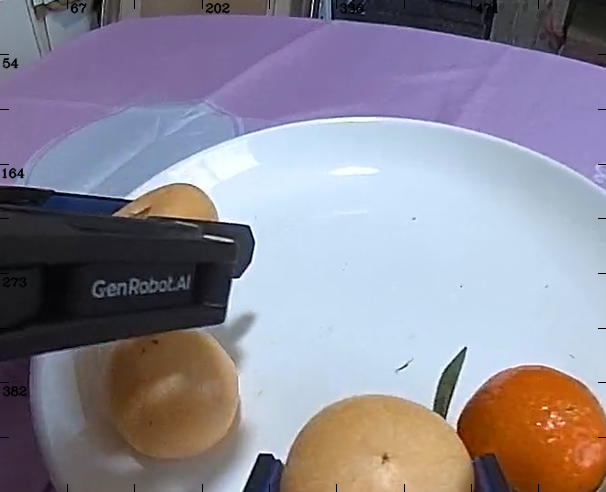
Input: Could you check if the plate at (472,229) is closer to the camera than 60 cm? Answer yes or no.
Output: yes
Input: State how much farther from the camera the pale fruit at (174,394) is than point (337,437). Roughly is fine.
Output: 5 cm
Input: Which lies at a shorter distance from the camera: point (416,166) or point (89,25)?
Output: point (416,166)
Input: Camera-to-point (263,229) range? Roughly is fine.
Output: 27 cm
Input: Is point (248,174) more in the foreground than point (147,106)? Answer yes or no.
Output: yes
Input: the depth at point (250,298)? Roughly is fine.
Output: 24 cm
